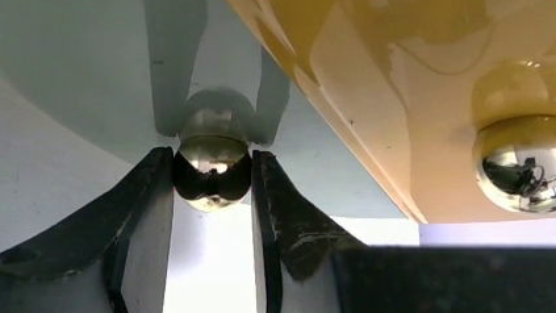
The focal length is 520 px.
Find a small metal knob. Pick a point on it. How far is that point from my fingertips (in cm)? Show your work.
Where the fingertips would meet: pixel (212, 160), depth: about 14.9 cm
Small metal knob: pixel (531, 159), depth: about 10.7 cm
Ahead = object depth - fingertip depth = 10.7 - 14.9 = -4.2 cm
Right of the fingertips: about 6.8 cm
Down from the fingertips: about -0.5 cm
Total distance = sqrt(ahead^2 + right^2 + down^2) = sqrt((-4.2)^2 + 6.8^2 + (-0.5)^2) = 8.0 cm
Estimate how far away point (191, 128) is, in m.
0.139
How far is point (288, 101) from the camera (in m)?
0.125
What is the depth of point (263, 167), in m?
0.124
